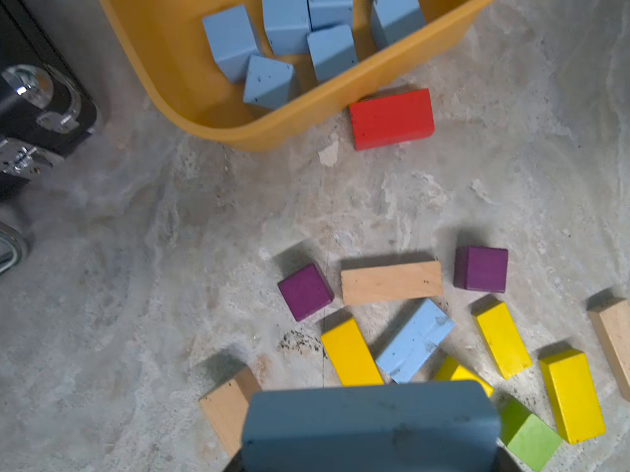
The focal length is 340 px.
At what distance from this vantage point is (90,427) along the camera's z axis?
282 millimetres

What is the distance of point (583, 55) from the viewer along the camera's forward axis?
0.812 feet

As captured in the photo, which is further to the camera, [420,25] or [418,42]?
[420,25]

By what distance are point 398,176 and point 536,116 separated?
0.117 meters

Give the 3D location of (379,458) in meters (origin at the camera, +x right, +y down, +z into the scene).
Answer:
(0.015, 0.049, 0.074)

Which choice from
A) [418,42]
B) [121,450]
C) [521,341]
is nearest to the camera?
[418,42]

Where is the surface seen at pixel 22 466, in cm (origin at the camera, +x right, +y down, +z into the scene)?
(-22.4, 17.0, 28.8)

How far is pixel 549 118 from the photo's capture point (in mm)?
248

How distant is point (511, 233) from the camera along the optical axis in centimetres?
24.7

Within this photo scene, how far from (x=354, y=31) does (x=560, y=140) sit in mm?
179

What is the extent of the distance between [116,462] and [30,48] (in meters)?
0.275

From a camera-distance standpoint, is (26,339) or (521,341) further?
(26,339)

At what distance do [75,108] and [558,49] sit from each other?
0.351m

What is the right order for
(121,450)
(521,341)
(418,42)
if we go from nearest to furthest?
(418,42)
(521,341)
(121,450)

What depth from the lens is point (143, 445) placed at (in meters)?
0.276

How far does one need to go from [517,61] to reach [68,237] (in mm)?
370

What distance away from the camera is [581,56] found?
0.248m

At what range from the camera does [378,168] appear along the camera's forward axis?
26.4 cm

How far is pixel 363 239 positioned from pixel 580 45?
223 millimetres

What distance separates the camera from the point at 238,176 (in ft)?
0.914

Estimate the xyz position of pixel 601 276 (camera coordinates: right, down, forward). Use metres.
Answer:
(0.227, 0.029, 0.235)

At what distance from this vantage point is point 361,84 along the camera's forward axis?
228 millimetres

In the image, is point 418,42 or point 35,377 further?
point 35,377
